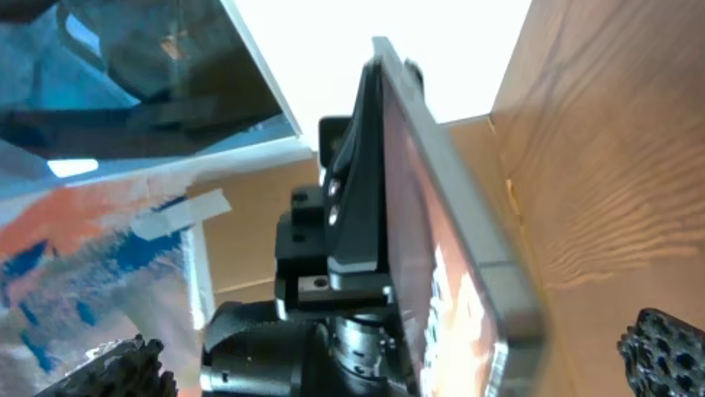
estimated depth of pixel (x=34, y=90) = 66.2 cm
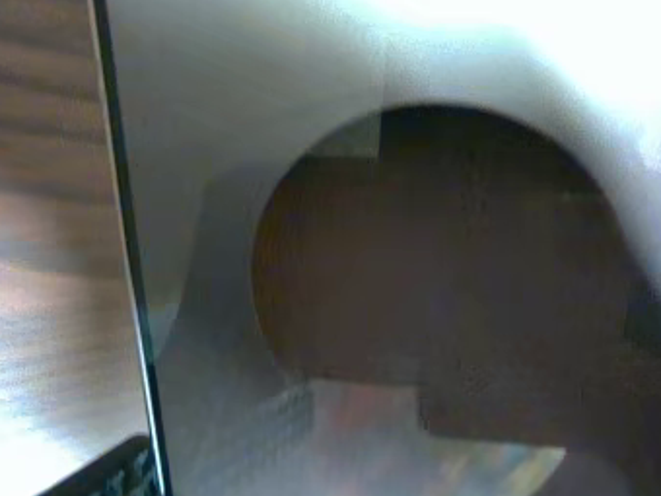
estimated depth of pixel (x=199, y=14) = 7.7 cm
